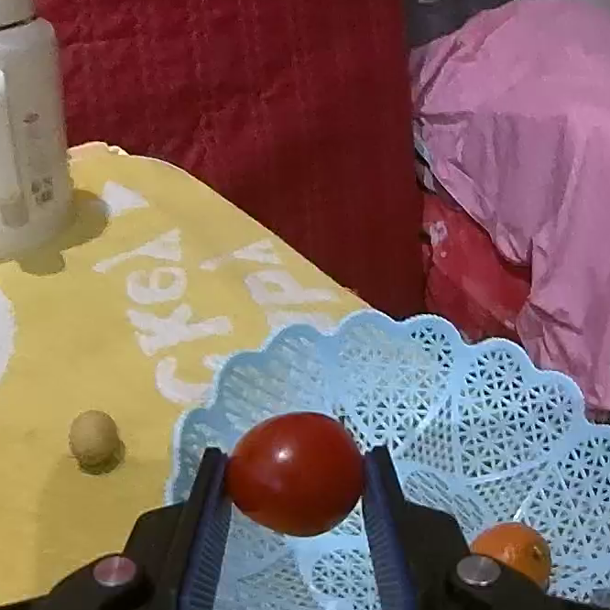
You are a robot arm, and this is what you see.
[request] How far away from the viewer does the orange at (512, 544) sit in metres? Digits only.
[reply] 0.213
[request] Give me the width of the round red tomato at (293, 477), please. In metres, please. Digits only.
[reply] 0.028
